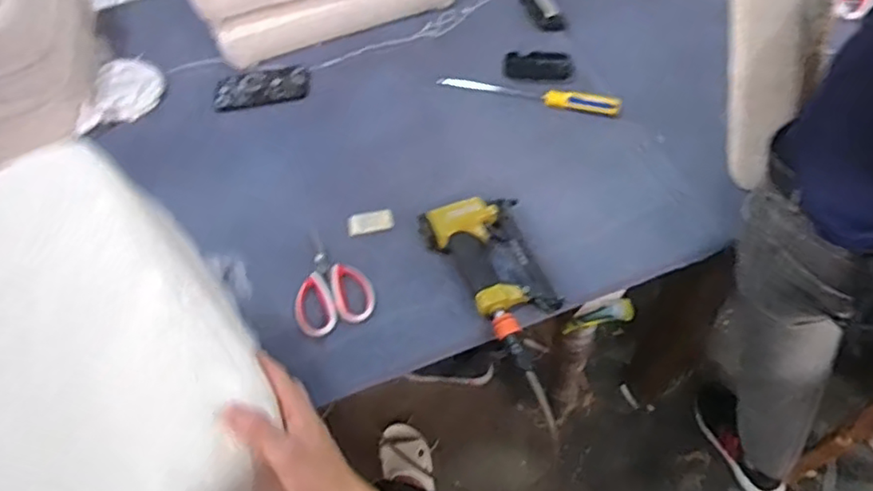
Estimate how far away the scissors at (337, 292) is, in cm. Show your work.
Edges: (314, 230), (315, 338)
Physical size across the view ≈ 14.7 cm
Size in the image = sqrt((315 - 314)^2 + (338 - 230)^2) = 108 px
Focal length ≈ 620 px
Distance from the camera = focal length * physical size / size in the image = 620 * 14.7 / 108 = 84.4 cm
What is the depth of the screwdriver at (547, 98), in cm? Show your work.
Edges: (440, 78), (621, 108)
Physical size across the view ≈ 30.1 cm
Size in the image = sqrt((621 - 440)^2 + (108 - 78)^2) = 183 px
Distance from the camera = focal length * physical size / size in the image = 620 * 30.1 / 183 = 102.0 cm
